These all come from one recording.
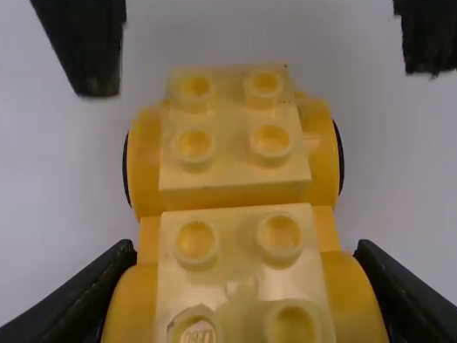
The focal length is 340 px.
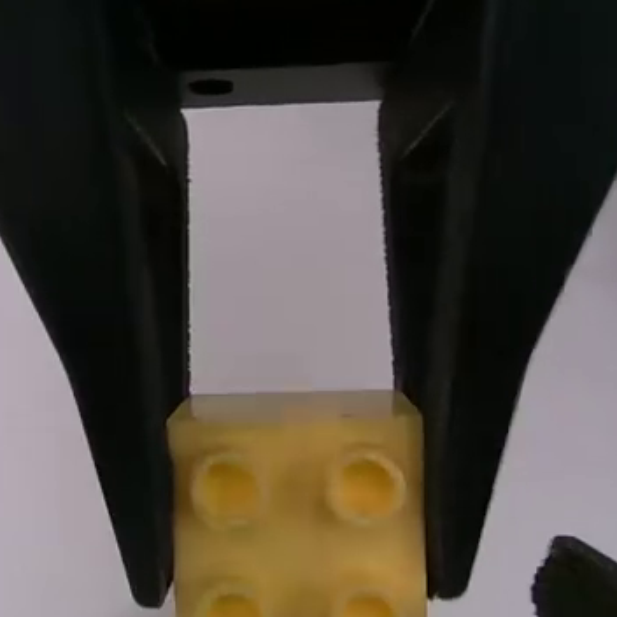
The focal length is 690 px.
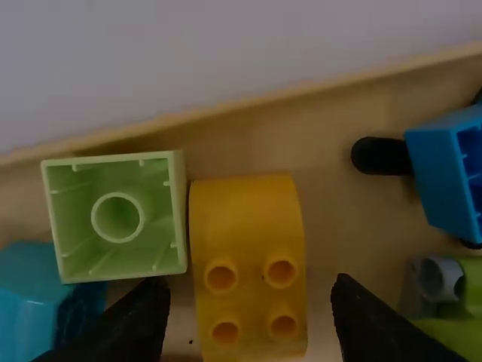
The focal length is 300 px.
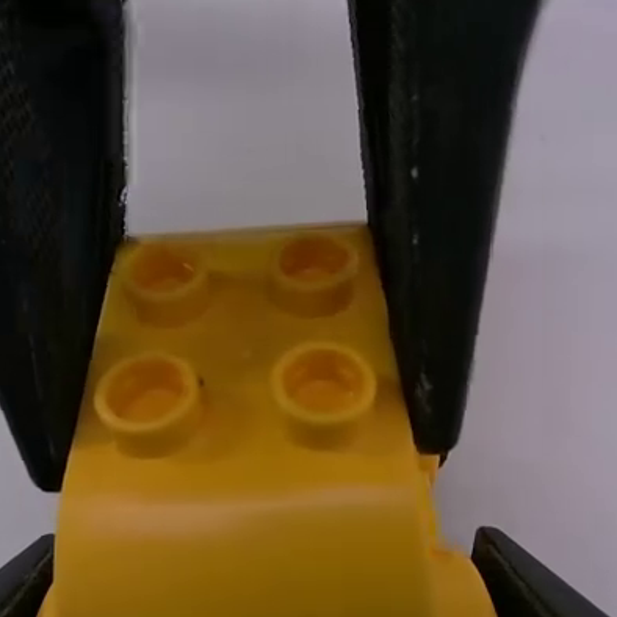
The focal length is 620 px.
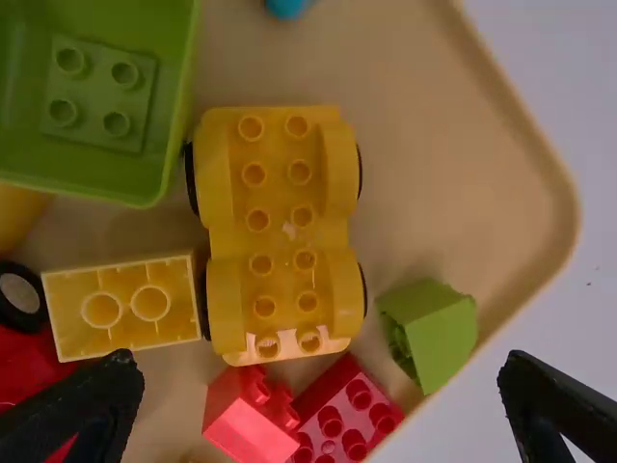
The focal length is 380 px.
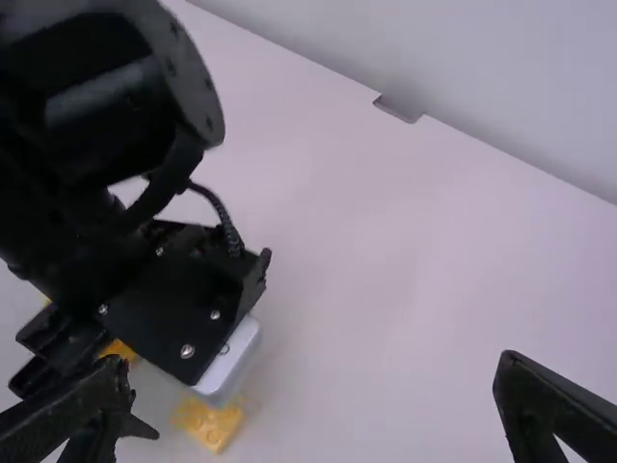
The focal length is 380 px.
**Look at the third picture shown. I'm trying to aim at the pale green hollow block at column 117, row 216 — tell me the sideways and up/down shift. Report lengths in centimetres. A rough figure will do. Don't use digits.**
four centimetres to the left and three centimetres up

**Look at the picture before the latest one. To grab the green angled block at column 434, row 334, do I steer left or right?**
right

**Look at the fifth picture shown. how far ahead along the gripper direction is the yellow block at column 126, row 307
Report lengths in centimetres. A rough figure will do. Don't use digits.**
four centimetres

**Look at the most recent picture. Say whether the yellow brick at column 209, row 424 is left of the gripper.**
yes

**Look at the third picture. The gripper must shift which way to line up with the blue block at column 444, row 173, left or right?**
right

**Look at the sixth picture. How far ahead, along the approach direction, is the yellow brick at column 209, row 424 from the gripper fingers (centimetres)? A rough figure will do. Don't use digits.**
twelve centimetres

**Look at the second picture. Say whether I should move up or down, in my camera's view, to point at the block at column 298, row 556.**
up

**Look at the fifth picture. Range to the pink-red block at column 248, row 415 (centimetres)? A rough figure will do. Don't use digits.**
fourteen centimetres

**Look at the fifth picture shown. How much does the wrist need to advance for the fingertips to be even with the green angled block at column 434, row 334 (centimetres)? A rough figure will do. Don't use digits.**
five centimetres

